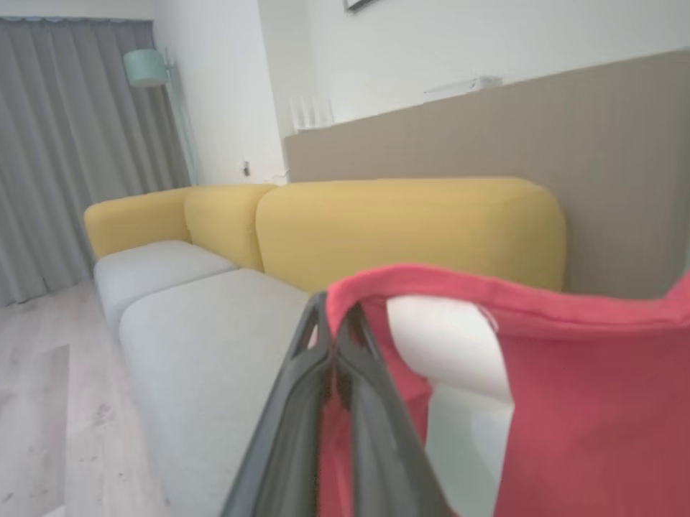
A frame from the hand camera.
**Question:** Is the long sofa seen at <202, 345> farther from the camera than point <11, 43>, or is it the other way around? Tell me briefly.
**Answer:** Point <11, 43> is deeper.

**Question:** So how far away from us is point <28, 419> in this picture? No need to be exact. Tell me briefly.
**Answer:** 119 cm or so.

**Question:** For the log: distance between point <28, 419> and the long sofa seen at <202, 345>? No need to be exact. Tell me briefly.
**Answer:** I'd say 96 cm.

